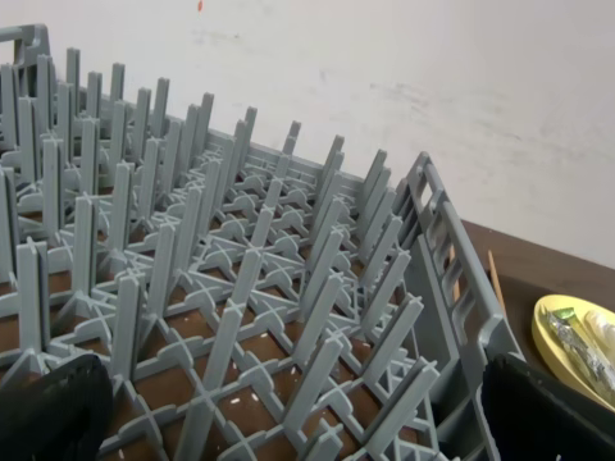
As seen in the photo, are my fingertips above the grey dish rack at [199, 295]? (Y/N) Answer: N
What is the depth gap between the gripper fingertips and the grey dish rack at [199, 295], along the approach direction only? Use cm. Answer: About 19 cm
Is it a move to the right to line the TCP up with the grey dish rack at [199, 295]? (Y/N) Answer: N
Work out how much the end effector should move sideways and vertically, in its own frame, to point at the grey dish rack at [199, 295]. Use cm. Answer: 7 cm to the left / 11 cm down
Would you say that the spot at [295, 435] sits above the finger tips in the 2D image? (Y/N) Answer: N
